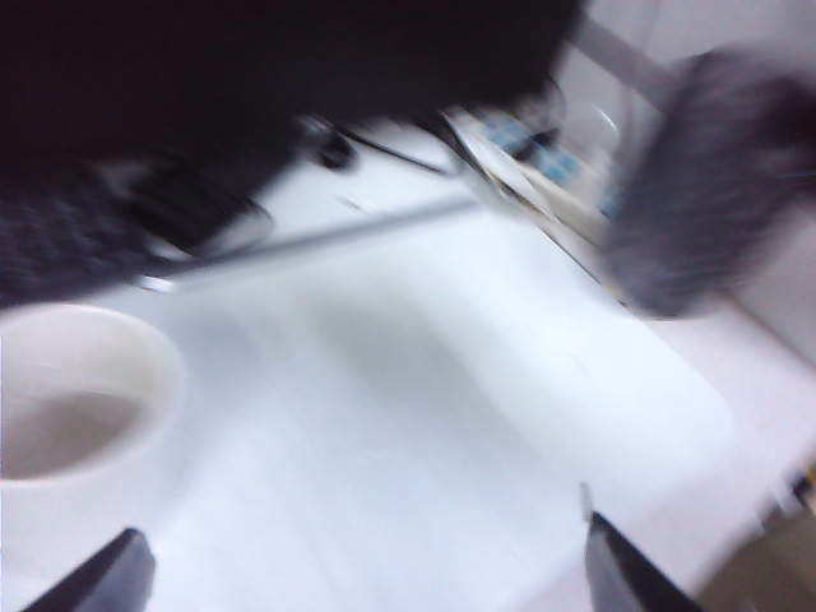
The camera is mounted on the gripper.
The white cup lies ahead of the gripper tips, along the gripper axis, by 15.8 cm.
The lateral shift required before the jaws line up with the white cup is 14.7 cm left.
